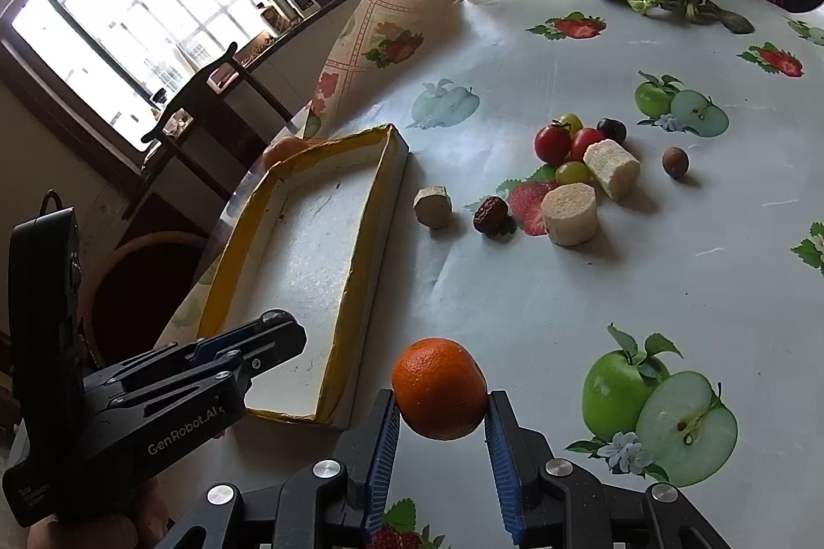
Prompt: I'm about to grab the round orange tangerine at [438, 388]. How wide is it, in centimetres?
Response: Somewhere near 2.9 centimeters.

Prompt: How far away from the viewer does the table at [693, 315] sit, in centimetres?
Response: 17.0 centimeters or so.

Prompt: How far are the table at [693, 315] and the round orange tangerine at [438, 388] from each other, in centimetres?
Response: Around 16.1 centimeters.

